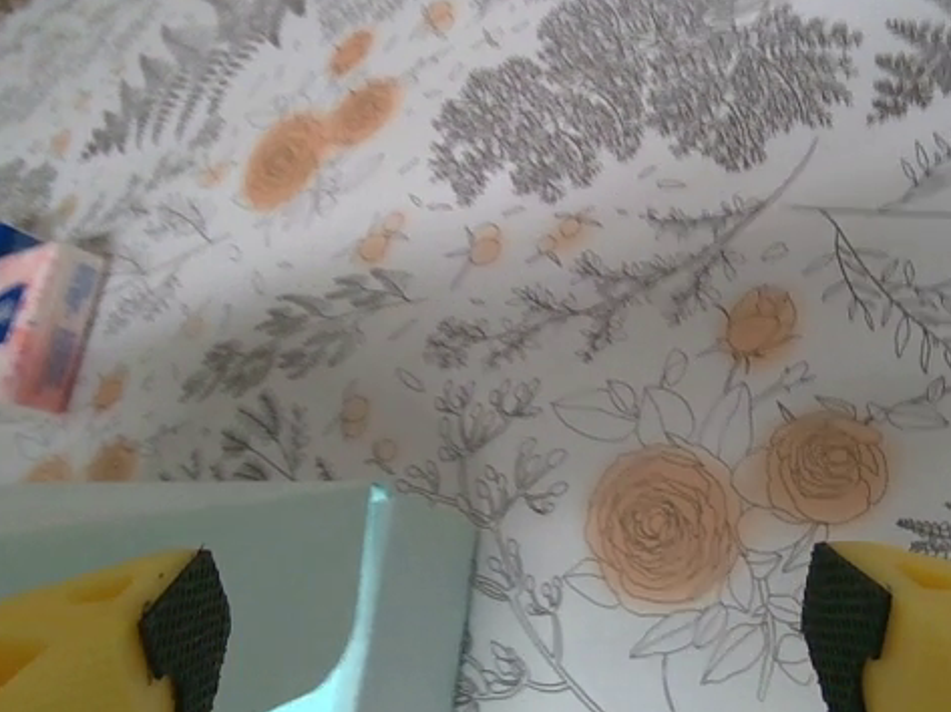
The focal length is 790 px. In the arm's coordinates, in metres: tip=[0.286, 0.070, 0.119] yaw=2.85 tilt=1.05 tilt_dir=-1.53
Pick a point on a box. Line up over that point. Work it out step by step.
Box: at (21, 352)
Where the gripper would land: (746, 649)
Offset right in the image ≈ -0.267 m
Offset up in the image ≈ 0.122 m
Image right, in the arm's axes = (cos(yaw), sin(yaw)) = (cos(2.85), sin(2.85)) = (-0.958, 0.287)
Image up, in the arm's axes = (-sin(yaw), cos(yaw)) = (-0.287, -0.958)
Move = offset right × image right + offset up × image up = -0.267 × (-0.958, 0.287) + 0.122 × (-0.287, -0.958) = (0.221, -0.194) m
Target = tip + move = (0.286, 0.070) + (0.221, -0.194) = (0.507, -0.124) m
Length of the move = √(0.221² + (-0.194)²) = 0.294 m
Lined up before moving (within 0.02 m)? 0.294 ≥ 0.02, so no
